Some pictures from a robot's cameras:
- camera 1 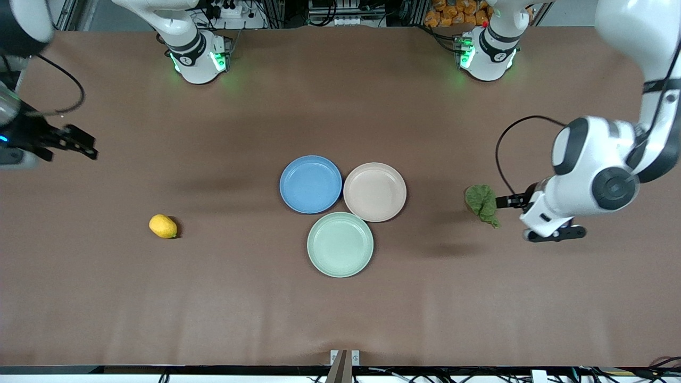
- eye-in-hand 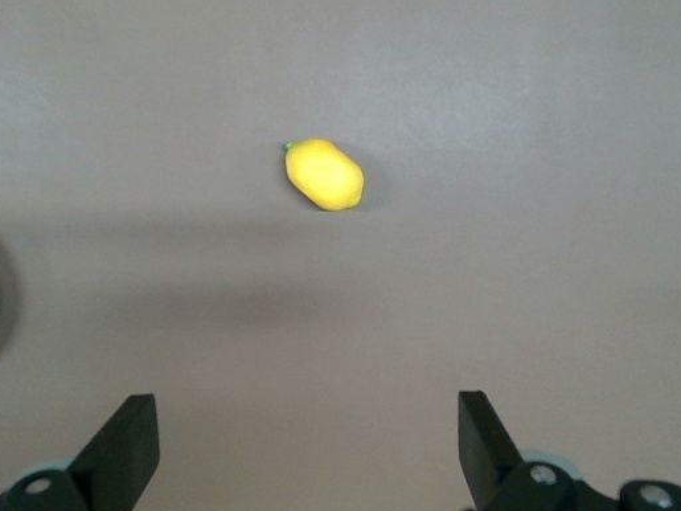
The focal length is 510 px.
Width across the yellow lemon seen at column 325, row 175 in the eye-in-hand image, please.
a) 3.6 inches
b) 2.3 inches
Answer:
b)
